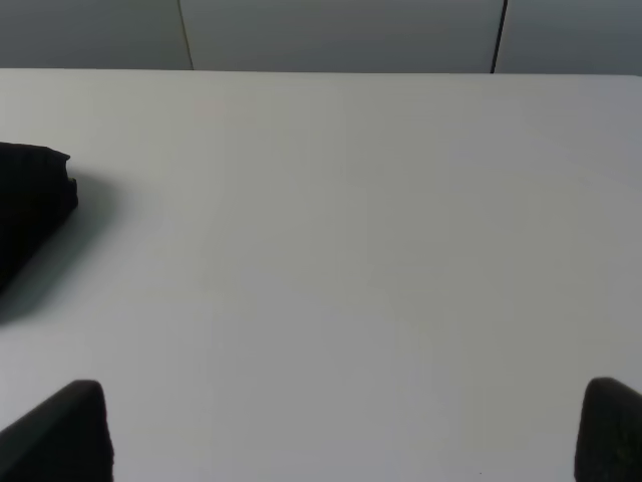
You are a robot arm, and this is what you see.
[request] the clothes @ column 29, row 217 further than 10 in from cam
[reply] Yes
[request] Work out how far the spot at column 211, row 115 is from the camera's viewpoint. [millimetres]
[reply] 614 mm
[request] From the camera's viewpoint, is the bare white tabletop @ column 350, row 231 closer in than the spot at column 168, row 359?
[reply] No
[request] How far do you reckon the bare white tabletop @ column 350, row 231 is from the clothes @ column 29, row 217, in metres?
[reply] 0.26 m
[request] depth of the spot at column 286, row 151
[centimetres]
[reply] 57 cm
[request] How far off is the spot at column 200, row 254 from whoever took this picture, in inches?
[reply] 19 in
